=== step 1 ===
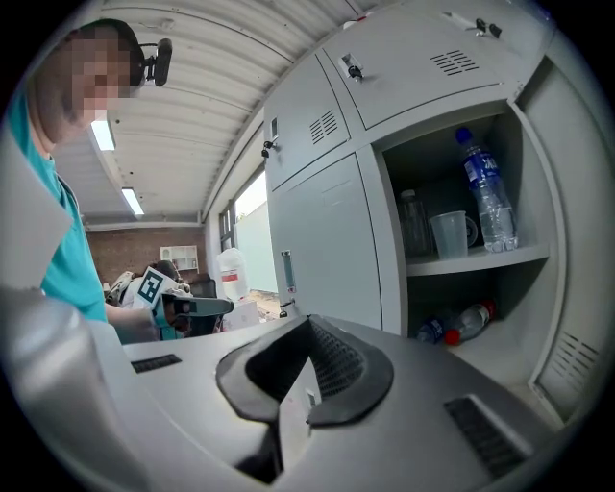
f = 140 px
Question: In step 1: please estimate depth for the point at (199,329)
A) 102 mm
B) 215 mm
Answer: B)

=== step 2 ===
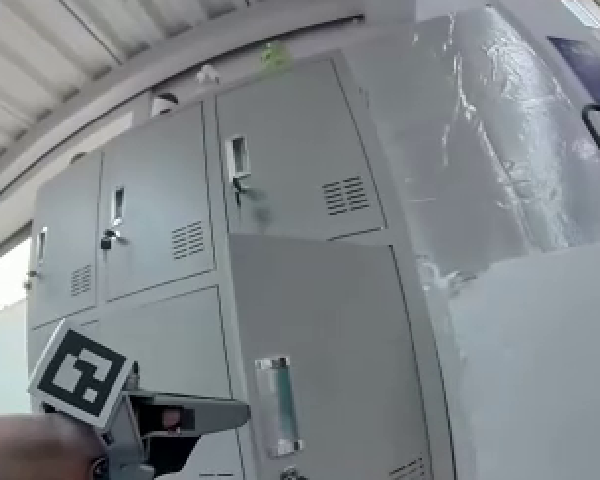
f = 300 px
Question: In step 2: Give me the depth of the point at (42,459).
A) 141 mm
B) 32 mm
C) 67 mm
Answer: A)

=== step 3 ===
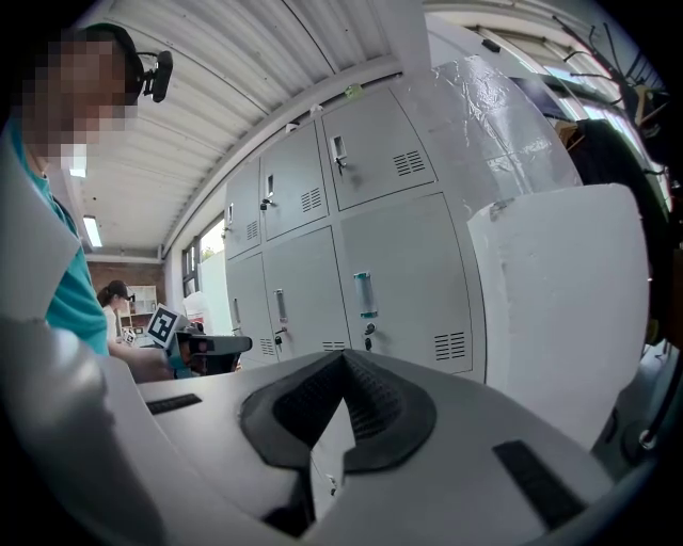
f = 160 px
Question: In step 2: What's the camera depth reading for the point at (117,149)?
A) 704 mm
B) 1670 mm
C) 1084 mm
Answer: A)

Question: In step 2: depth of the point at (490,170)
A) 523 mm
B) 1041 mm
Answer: A)

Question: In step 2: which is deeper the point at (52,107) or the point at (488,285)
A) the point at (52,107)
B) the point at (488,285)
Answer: A)

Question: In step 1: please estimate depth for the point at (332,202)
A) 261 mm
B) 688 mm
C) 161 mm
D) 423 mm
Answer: A)

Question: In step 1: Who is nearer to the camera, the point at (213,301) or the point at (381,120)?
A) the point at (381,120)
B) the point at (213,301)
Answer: A)

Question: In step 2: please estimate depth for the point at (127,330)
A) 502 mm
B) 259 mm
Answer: A)

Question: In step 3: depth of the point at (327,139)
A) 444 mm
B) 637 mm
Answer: A)

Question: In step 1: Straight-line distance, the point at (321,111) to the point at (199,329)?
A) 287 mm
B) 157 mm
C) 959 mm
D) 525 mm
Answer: D)

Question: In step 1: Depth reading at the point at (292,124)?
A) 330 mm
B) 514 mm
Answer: A)

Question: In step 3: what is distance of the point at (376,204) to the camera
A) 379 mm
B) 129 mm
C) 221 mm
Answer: A)

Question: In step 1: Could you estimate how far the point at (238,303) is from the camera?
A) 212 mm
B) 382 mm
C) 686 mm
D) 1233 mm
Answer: D)

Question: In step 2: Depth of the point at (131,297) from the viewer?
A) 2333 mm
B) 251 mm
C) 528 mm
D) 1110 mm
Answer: C)

